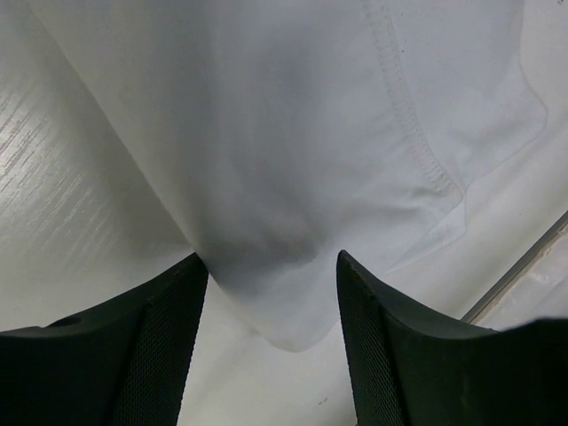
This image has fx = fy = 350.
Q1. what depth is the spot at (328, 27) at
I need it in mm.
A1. 131 mm, roughly.

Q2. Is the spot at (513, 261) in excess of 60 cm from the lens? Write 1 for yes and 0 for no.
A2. 0

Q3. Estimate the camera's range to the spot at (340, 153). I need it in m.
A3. The spot at (340, 153) sits about 0.164 m away.

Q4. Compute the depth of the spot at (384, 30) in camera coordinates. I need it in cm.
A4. 14.2 cm, roughly.

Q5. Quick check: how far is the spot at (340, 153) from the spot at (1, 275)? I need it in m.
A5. Looks like 0.145 m.

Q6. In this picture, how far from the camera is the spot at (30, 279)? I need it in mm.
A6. Close to 133 mm.

